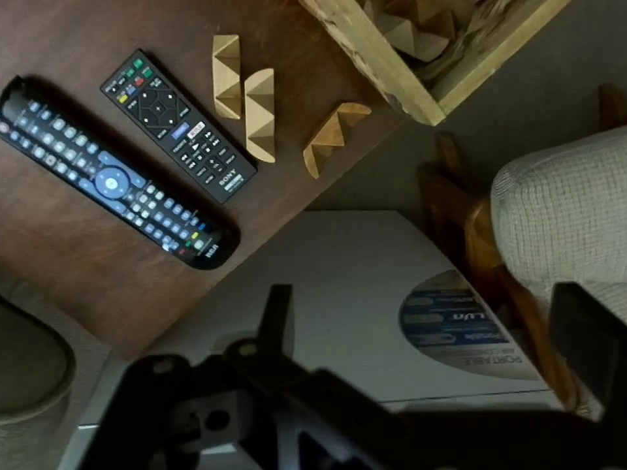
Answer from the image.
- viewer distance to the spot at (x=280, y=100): 414 mm.
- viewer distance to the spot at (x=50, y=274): 448 mm.
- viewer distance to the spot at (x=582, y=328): 136 mm.
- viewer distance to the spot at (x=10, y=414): 391 mm.
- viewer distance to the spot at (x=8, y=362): 428 mm.
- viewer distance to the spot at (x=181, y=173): 428 mm.
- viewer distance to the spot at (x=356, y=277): 674 mm.
